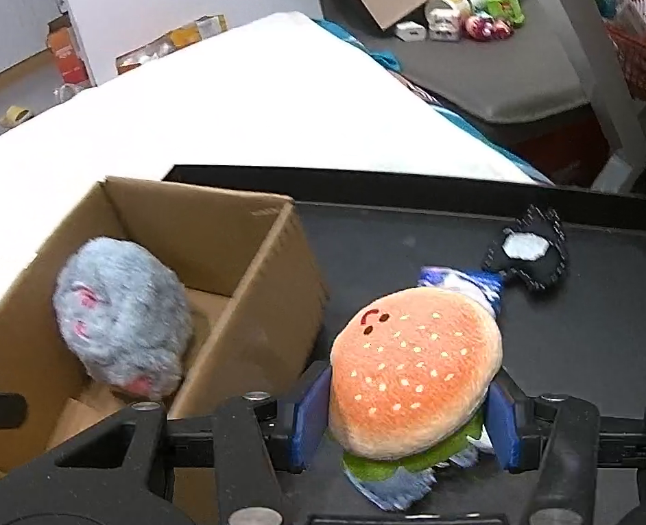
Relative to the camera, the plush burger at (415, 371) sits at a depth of 118 millimeters.
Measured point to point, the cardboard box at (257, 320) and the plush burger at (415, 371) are 130 millimeters apart.
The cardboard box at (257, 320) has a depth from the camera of 237 millimeters.
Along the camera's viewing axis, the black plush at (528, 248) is 314 millimeters out.
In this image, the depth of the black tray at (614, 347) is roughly 272 millimeters.
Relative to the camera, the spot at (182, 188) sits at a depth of 295 millimeters.
